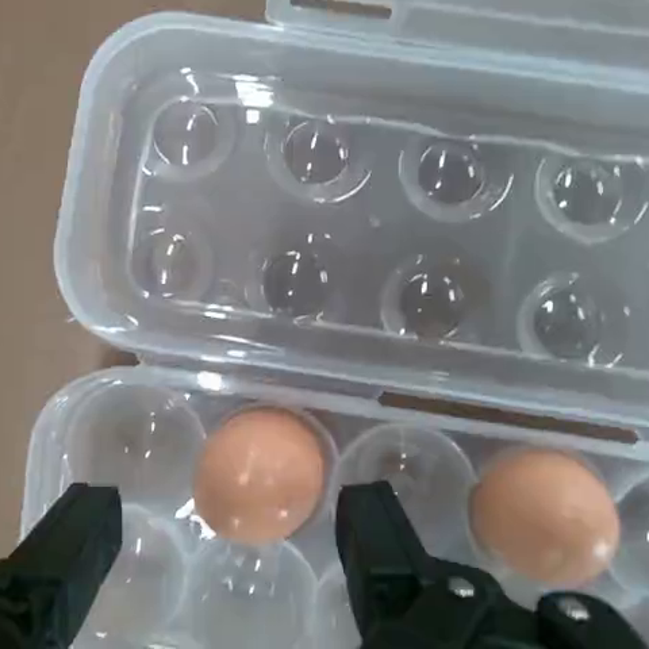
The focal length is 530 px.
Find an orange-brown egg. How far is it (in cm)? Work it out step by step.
Location: (261, 475)
Opposite edges: (246, 542), (279, 408)
Size in the image = sqrt((279 - 246)^2 + (542 - 408)^2) = 138 px
Actual size ≈ 4.4 cm
Depth = focal length * actual size / size in the image = 530 * 4.4 / 138 = 16.9 cm
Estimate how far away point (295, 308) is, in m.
0.184
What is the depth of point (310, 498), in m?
0.170
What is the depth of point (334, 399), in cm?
17.1
